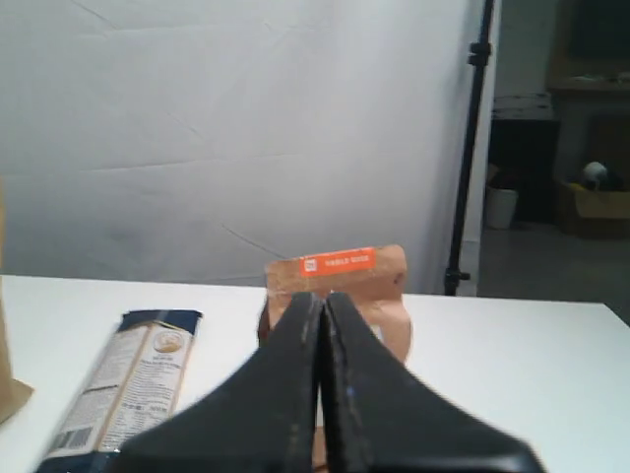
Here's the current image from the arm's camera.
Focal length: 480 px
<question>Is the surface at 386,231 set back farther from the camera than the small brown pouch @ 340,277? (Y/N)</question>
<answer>Y.</answer>
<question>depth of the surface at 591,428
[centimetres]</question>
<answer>43.6 centimetres.</answer>
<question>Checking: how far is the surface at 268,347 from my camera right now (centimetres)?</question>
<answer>8.8 centimetres.</answer>
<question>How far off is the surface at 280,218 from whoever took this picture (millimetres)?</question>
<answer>949 millimetres.</answer>
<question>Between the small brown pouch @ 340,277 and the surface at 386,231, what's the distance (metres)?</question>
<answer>0.594 metres.</answer>
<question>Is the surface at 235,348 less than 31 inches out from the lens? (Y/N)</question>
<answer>Y.</answer>
